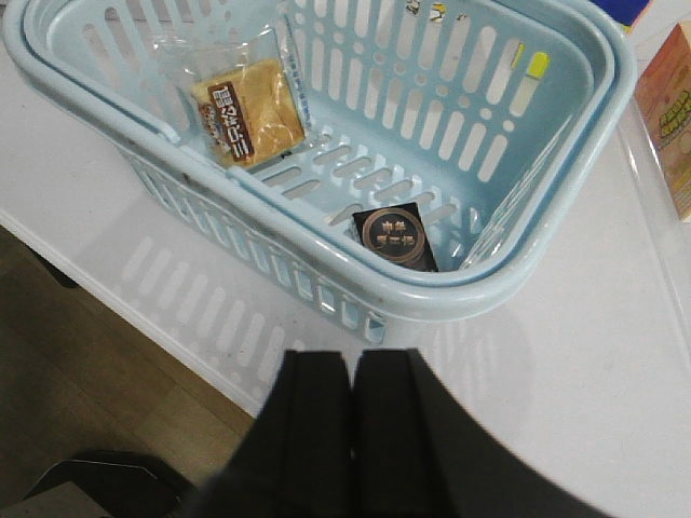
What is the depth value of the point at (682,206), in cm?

The depth of the point at (682,206) is 45.6 cm.

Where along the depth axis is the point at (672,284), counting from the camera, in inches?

From the lens, the point at (672,284) is about 17.3 in away.

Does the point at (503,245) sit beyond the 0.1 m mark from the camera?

yep

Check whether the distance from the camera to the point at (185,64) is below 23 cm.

nope

